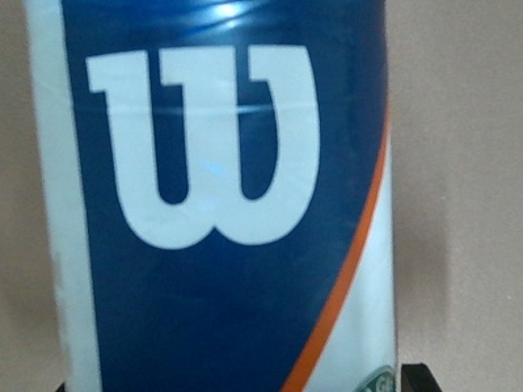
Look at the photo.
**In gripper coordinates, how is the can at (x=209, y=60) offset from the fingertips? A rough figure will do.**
0 centimetres to the left, 9 centimetres up and 7 centimetres back.

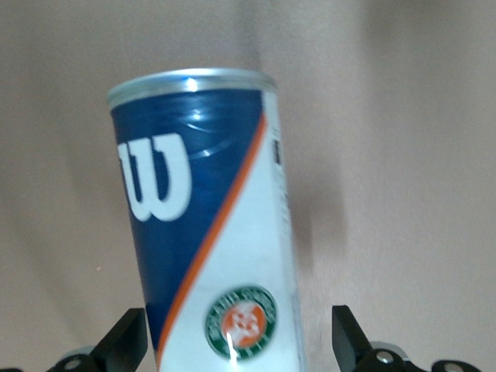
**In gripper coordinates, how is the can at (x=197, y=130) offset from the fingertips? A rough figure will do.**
1 centimetre to the left, 9 centimetres up and 5 centimetres back.

